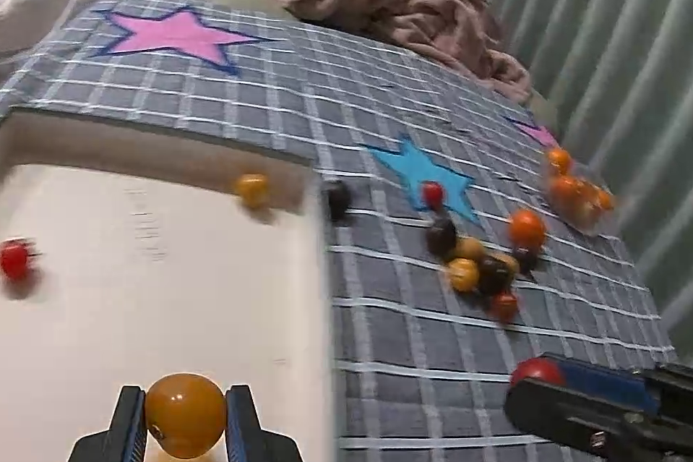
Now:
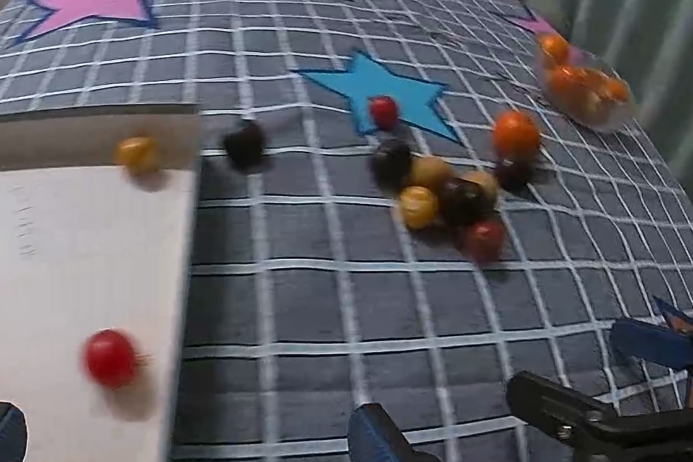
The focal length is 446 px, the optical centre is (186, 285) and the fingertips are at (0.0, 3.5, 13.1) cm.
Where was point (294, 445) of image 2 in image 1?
[390, 441]
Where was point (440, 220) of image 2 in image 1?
[476, 287]
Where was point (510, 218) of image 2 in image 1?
[518, 293]
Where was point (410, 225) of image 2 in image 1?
[455, 288]
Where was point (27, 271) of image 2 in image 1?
[153, 272]
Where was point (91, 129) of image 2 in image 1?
[209, 156]
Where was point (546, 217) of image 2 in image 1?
[543, 295]
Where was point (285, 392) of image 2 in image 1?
[380, 401]
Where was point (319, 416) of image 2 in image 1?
[403, 420]
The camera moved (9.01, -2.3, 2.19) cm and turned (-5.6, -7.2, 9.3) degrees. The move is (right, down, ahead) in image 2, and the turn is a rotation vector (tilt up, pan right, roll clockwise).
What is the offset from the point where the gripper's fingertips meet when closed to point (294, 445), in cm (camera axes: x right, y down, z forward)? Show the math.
In image 1: (390, 441)
Lens distortion: too large to triangulate
Depth ≈ 16.1 cm
Right of the camera ≈ 4.2 cm
Down from the camera ≈ 6.2 cm
Offset = (right, down, depth) - fingertips = (4.2, 6.2, 16.1) - (0.0, 3.5, 13.1) = (4.2, 2.7, 3.0) cm
Is that point where the fingertips would close? no
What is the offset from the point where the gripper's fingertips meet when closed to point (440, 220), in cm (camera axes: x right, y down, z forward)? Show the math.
In image 1: (476, 287)
Lens distortion: too large to triangulate
Depth ≈ 20.7 cm
Right of the camera ≈ 13.4 cm
Down from the camera ≈ -3.4 cm
Offset = (right, down, depth) - fingertips = (13.4, -3.4, 20.7) - (0.0, 3.5, 13.1) = (13.4, -6.9, 7.6) cm
Is that point where the fingertips would close? no
